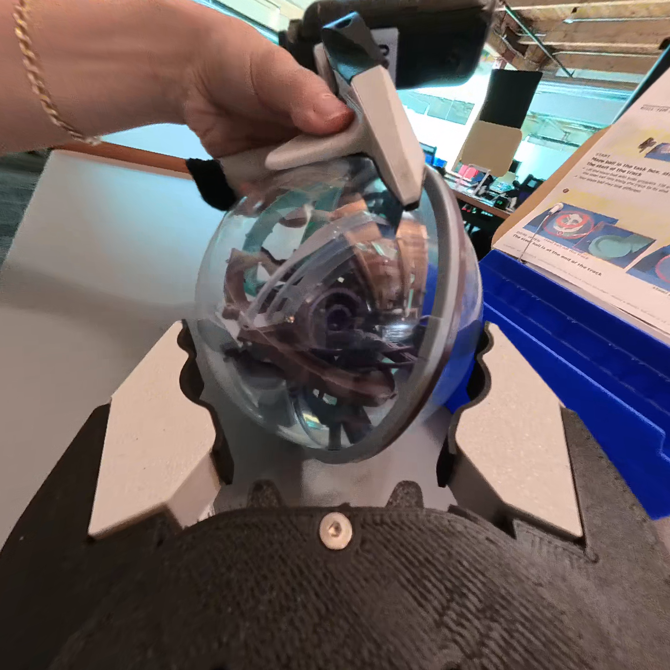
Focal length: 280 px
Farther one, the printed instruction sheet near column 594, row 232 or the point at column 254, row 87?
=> the printed instruction sheet near column 594, row 232
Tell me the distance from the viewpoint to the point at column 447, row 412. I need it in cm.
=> 25.9 cm
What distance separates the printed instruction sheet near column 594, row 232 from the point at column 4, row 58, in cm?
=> 53.8 cm
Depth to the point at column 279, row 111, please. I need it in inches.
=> 5.5 in
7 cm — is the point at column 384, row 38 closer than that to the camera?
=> no
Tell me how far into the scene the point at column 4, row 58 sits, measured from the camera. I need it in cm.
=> 14.7 cm
